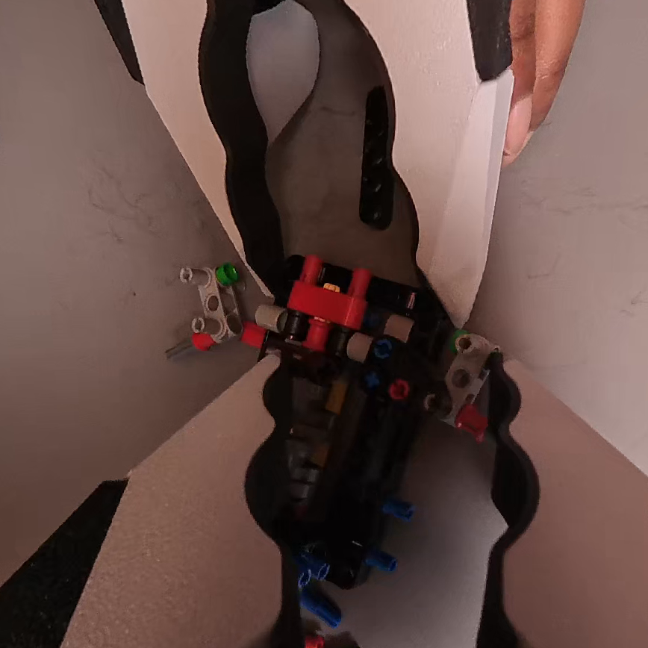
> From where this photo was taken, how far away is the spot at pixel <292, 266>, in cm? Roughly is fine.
about 19 centimeters
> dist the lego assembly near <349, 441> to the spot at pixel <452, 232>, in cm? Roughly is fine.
about 6 centimeters
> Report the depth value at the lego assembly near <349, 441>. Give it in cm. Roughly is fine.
about 16 centimeters
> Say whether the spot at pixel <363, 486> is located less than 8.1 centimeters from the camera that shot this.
no
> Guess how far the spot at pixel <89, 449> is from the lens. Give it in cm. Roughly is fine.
about 24 centimeters
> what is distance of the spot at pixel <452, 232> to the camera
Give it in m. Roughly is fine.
about 0.14 meters
